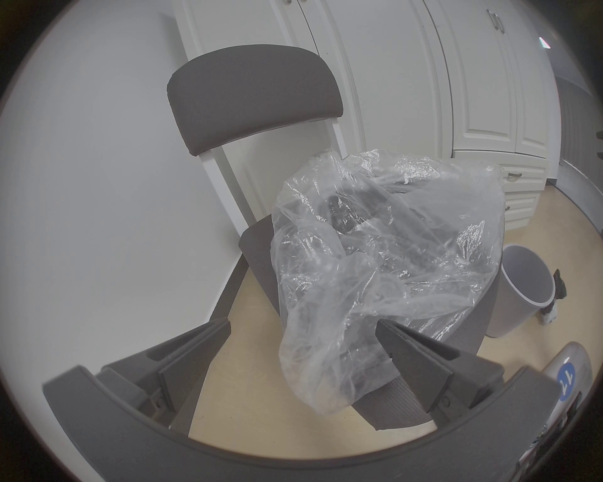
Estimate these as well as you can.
how far away is the surface at (215, 300) from the camera in this shot
Tell me briefly.
=> I'd say 65.3 centimeters.
How far into the scene is the surface at (273, 318), counting from the camera? Tell me briefly.
=> Roughly 62.5 centimeters.
Range to the surface at (261, 195)? Tell me briefly.
=> Roughly 60.9 centimeters from the viewpoint.
Any idea how far the surface at (166, 196) is from the surface at (273, 318)? Tell me briefly.
=> ~63.1 centimeters
